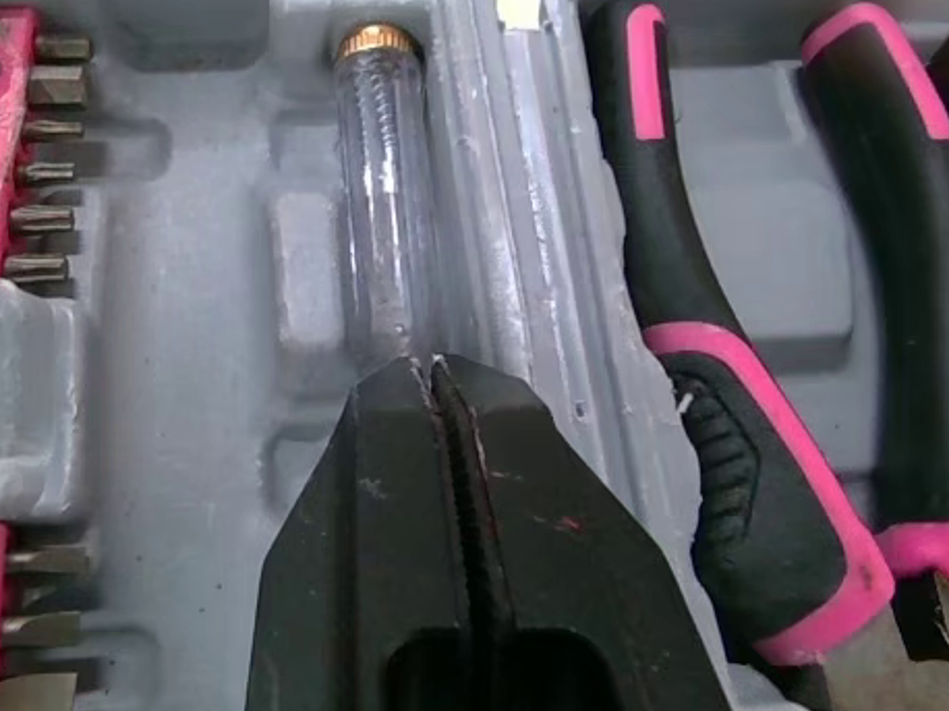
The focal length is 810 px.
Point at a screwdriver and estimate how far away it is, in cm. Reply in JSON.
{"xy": [790, 564], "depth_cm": 9.3}
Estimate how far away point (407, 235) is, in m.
0.108
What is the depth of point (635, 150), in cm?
11.3
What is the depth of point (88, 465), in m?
0.101
